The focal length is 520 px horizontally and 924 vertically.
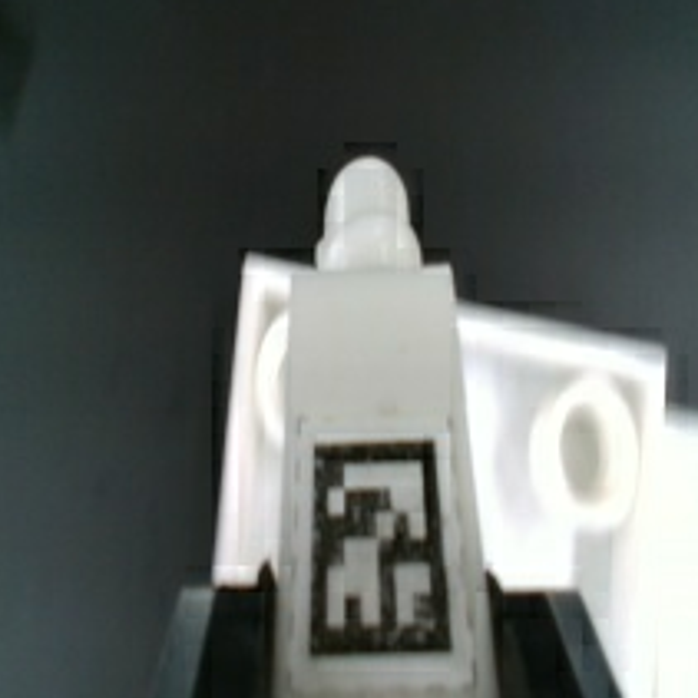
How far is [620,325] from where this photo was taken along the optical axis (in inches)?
9.16

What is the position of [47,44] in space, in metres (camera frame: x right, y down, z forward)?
(-0.147, -0.083, 0.255)

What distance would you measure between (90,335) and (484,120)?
0.628 feet

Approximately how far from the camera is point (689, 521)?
22.4 centimetres

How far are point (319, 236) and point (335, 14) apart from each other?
0.061 m

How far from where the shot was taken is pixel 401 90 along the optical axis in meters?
0.245

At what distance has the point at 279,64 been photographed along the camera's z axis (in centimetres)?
24.9

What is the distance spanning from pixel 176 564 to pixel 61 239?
0.338 ft

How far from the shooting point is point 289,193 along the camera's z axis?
9.62 inches

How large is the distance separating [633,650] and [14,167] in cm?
30.6

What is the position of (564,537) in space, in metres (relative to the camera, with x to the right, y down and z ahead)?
(0.093, 0.046, 0.227)

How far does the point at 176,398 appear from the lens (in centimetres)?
24.0

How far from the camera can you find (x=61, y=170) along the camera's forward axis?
0.823 feet

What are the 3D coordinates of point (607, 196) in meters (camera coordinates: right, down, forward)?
(0.116, -0.039, 0.237)

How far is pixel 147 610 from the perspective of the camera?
9.24 inches

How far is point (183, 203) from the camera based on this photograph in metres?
0.246

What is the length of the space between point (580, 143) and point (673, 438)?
83mm

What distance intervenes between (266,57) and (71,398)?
0.128 meters

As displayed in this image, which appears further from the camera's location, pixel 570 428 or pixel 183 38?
pixel 183 38
